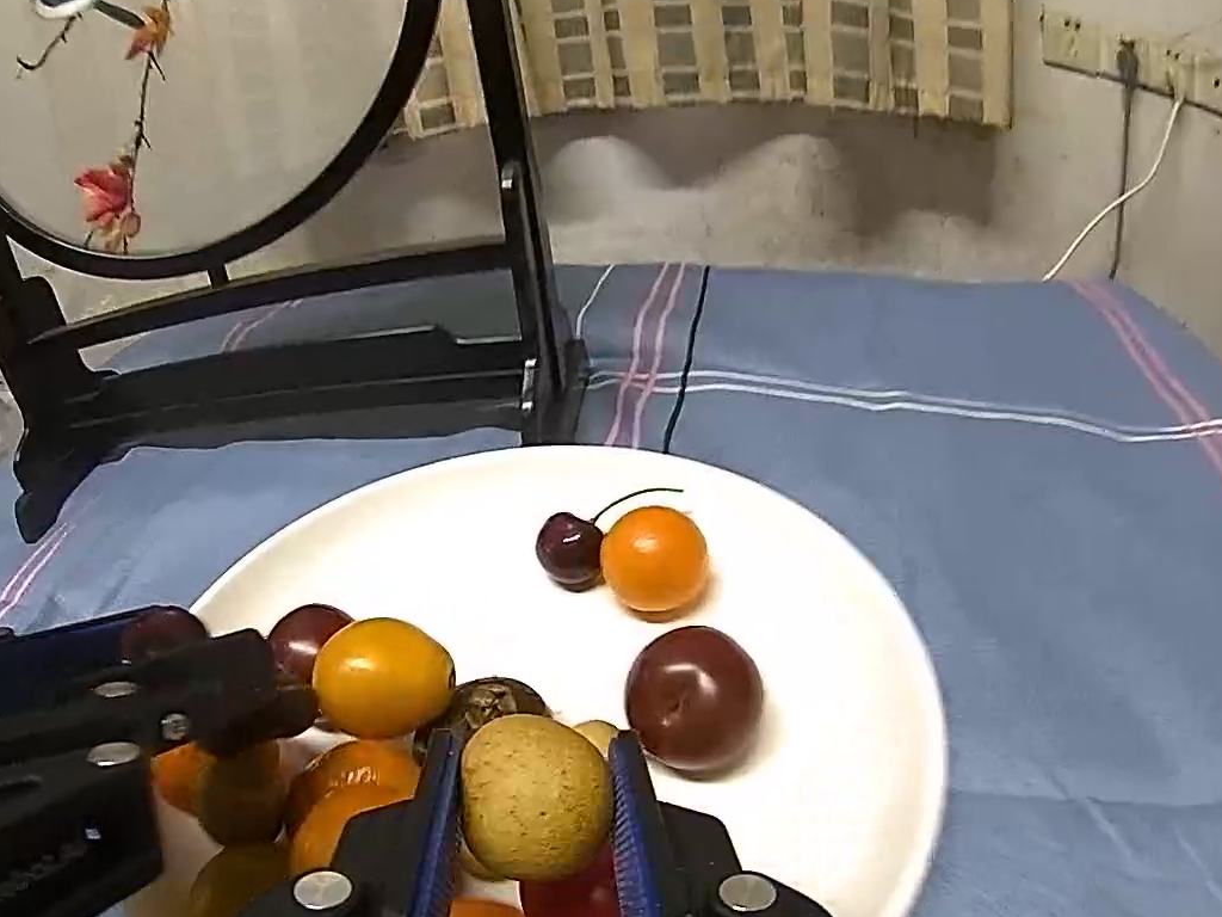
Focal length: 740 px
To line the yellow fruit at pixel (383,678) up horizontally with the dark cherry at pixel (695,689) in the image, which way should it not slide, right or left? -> left
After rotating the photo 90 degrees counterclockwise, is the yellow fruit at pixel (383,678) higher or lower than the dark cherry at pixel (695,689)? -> lower
